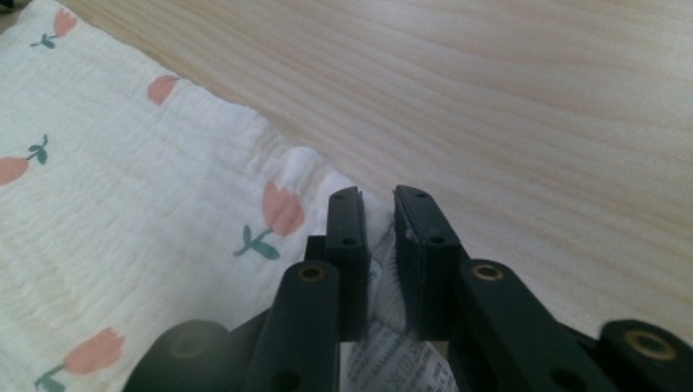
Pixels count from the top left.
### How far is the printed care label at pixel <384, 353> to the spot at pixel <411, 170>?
The distance is about 6.2 cm.

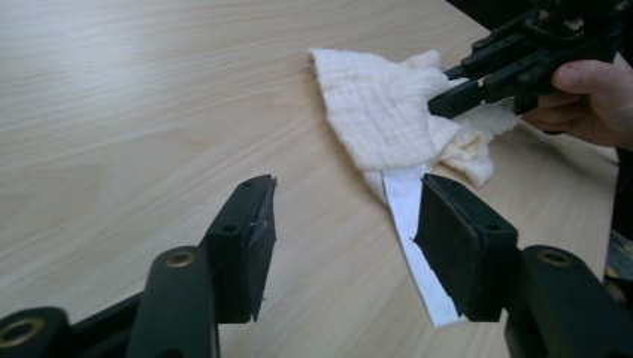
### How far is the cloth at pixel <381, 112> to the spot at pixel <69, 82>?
The distance is about 19.8 cm.

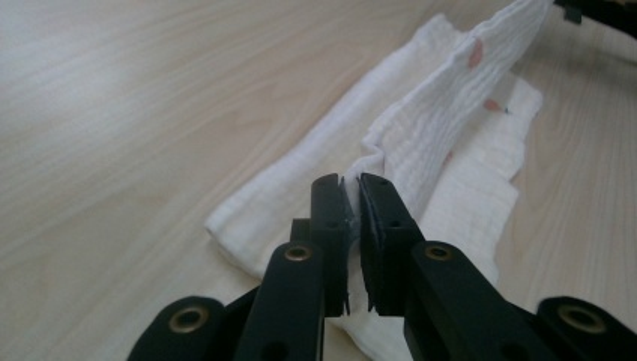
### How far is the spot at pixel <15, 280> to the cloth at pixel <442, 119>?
The distance is about 23.8 cm.

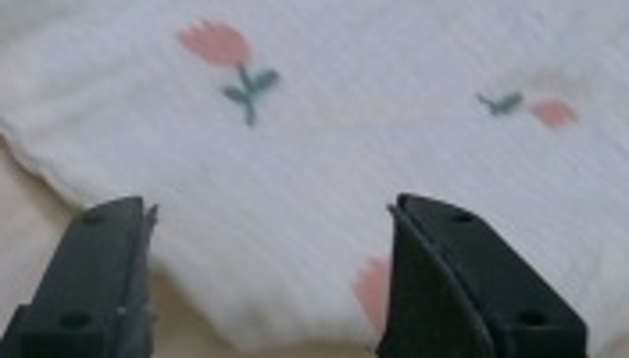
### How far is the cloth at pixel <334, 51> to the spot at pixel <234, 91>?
The distance is about 3.5 cm.

